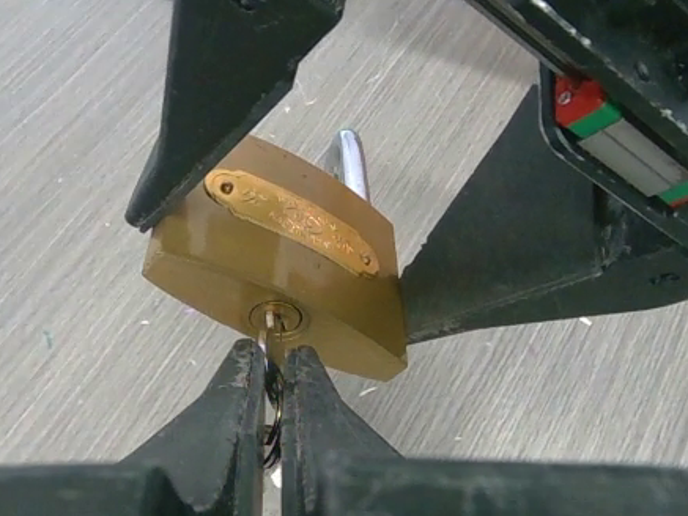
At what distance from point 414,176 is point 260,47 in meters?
0.348

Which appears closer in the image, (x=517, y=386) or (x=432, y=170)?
(x=517, y=386)

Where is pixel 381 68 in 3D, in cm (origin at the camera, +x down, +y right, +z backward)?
(-13.6, 2.6, -49.8)

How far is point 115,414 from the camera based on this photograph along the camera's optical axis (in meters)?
0.359

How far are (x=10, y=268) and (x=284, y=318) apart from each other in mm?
334

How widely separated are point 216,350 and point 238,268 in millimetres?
250

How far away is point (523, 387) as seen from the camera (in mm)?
360

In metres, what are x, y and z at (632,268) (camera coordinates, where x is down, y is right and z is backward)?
(0.002, 0.054, -0.134)

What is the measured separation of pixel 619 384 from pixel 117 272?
29.1 cm

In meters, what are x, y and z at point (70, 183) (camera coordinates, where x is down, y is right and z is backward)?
(-0.051, -0.188, -0.452)

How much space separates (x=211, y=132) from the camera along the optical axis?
11.7 cm

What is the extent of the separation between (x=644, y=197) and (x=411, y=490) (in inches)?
3.84

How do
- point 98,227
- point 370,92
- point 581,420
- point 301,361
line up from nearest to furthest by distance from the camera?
point 301,361
point 581,420
point 98,227
point 370,92

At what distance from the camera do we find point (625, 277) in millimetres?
136

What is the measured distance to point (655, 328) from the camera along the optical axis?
1.238 ft

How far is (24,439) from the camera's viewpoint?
1.154 ft

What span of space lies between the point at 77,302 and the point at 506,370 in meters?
0.250

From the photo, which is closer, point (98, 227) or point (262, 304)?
point (262, 304)

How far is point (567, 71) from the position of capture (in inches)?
4.07

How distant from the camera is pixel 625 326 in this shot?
1.239 ft

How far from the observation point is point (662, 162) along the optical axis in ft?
0.360

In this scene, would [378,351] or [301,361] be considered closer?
[301,361]

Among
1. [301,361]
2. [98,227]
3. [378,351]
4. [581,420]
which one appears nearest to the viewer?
[301,361]
